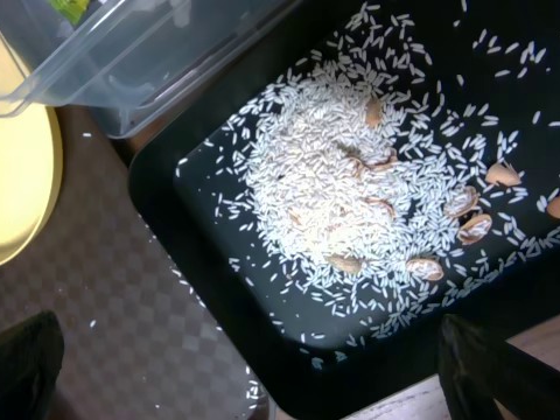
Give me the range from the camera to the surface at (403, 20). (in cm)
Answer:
approx. 20.9 cm
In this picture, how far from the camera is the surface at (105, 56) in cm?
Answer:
approx. 16.0 cm
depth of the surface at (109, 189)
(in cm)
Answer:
approx. 25.7 cm
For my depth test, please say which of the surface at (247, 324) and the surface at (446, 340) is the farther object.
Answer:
the surface at (247, 324)
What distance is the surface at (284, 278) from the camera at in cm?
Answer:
approx. 24.3 cm
